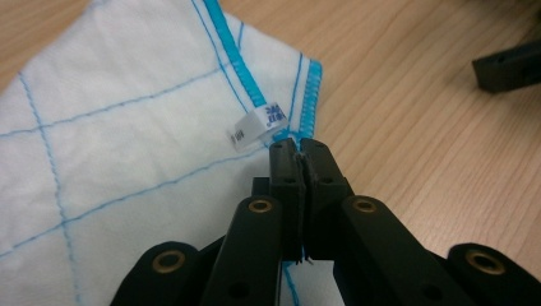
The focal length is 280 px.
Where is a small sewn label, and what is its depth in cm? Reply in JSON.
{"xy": [254, 128], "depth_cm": 12.3}
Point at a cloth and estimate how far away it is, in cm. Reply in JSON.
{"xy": [120, 134], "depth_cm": 12.2}
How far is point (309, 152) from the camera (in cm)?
9.4
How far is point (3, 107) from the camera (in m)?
0.114
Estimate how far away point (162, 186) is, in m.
0.120
